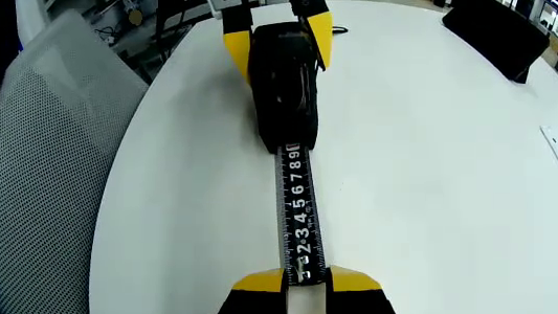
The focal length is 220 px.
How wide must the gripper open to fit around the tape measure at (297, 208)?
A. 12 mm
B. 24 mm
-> B.
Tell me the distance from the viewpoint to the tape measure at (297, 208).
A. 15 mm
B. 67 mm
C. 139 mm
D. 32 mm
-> C.
